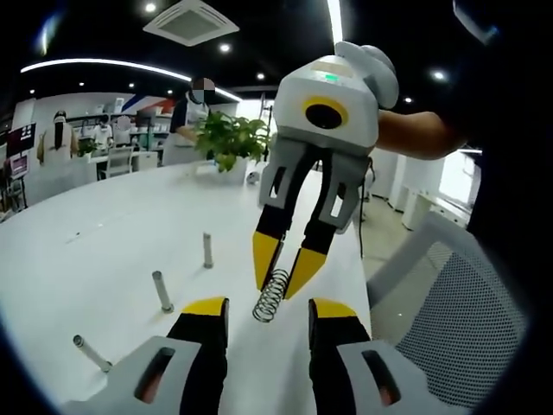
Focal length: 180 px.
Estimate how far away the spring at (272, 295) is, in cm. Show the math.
Real size ≈ 1.8 cm
Edge pixels: (261, 290), (282, 300)
Apparent size = √((282 - 261)² + (300 - 290)²) = 23 px
Depth = focal length · real size / apparent size = 180 · 1.8 / 23 = 14.1 cm
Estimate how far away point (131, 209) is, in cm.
40.5
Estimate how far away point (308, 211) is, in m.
0.57
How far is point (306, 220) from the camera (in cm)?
49.4
